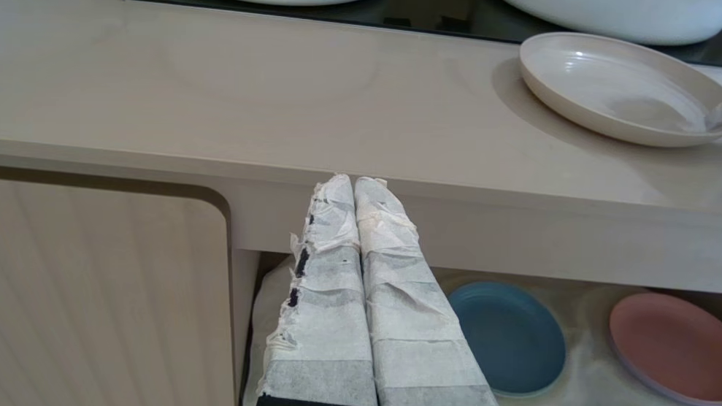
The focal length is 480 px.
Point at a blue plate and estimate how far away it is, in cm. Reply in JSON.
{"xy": [508, 336], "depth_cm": 77.0}
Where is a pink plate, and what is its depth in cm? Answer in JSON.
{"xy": [681, 347], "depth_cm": 76.8}
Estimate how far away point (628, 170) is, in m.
0.390
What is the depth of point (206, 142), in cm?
35.5
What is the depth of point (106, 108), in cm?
37.4
